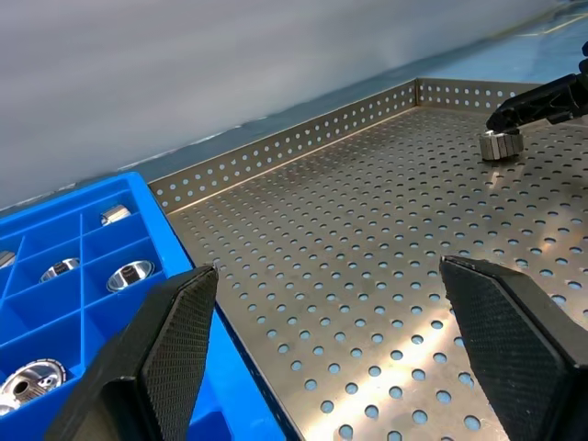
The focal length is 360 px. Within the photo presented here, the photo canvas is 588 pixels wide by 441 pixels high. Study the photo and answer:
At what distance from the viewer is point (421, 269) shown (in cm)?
25.8

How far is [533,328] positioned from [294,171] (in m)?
0.39

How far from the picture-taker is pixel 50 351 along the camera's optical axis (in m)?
0.21

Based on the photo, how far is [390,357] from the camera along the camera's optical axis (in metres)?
0.21

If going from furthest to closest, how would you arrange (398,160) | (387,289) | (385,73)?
(385,73), (398,160), (387,289)

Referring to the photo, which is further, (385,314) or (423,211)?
(423,211)

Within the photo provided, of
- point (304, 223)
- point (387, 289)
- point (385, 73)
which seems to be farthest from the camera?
point (385, 73)

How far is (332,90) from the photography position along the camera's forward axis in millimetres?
720

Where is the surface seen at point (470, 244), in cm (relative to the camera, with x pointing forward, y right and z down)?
(26.7, 13.0, 1.6)

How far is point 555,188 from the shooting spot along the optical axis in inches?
11.86

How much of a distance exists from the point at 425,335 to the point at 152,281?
17.1cm

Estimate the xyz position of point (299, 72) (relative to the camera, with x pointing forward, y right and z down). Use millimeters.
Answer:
(676, 10, -283)

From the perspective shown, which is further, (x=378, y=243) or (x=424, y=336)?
(x=378, y=243)

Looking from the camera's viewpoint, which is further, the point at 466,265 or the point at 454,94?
the point at 454,94

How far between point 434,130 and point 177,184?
0.32 m

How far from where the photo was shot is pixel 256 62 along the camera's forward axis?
629 mm

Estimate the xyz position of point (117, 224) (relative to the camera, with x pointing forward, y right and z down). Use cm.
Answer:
(30.2, -14.8, 0.1)

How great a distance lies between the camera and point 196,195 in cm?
42.0

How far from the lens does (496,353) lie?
79 mm

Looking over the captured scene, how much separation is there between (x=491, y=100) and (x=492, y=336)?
462 millimetres

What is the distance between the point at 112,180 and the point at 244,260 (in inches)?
6.24

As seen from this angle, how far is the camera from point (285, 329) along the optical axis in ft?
0.79

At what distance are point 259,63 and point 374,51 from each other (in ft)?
0.85
